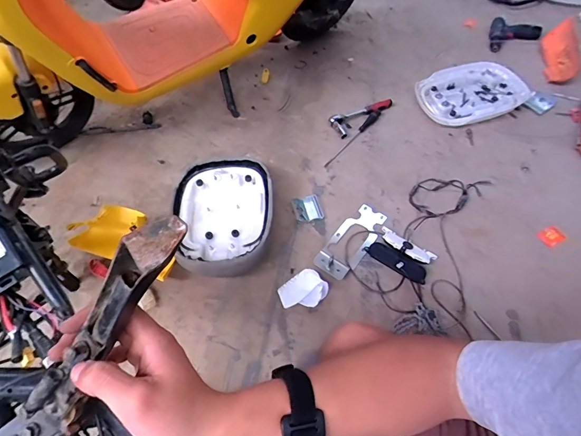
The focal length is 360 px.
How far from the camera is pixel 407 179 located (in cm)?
115.3

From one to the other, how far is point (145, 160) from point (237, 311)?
2.082 feet

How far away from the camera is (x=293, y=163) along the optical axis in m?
1.166

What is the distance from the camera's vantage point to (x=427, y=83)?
1.455 m

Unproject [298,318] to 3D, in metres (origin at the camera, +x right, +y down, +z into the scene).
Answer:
(0.020, 0.245, 0.883)

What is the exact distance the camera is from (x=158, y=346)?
0.270 metres

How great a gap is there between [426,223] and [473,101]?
2.340 ft

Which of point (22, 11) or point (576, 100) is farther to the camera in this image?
point (576, 100)

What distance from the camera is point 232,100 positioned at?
1.317 m

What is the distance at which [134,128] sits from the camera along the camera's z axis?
1.300m

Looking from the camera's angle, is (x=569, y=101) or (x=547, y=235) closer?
(x=547, y=235)

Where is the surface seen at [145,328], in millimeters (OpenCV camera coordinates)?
(-111, 85, 277)

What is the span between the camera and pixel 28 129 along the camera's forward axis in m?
1.076

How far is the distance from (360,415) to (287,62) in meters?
1.492

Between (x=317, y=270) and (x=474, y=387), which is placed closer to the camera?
(x=474, y=387)

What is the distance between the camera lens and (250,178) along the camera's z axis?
1.044 metres

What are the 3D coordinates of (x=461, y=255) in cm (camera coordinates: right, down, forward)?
(45.7, 10.1, 96.4)

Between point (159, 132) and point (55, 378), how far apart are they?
1.134m

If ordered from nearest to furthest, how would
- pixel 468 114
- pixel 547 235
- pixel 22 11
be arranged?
pixel 22 11 < pixel 547 235 < pixel 468 114

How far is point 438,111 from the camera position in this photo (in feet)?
4.440

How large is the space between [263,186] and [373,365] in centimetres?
74.0

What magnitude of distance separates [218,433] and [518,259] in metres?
0.961

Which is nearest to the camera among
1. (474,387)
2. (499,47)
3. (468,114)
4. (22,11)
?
(474,387)
